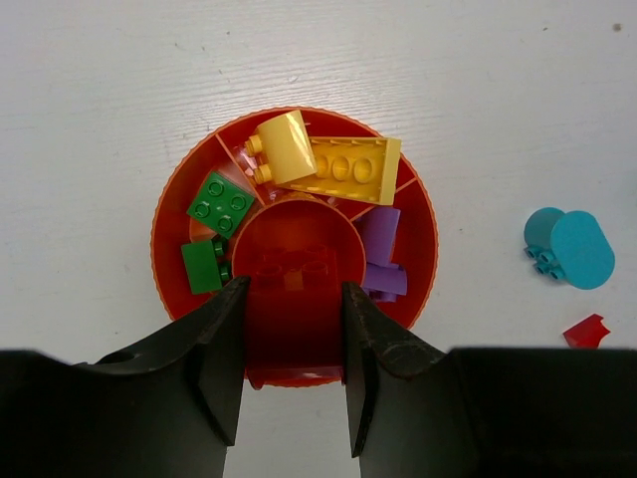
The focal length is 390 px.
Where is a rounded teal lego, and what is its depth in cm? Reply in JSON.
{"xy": [569, 248], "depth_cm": 28.1}
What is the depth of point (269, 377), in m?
0.129
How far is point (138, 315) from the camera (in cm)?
29.8
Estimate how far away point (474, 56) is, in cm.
28.4
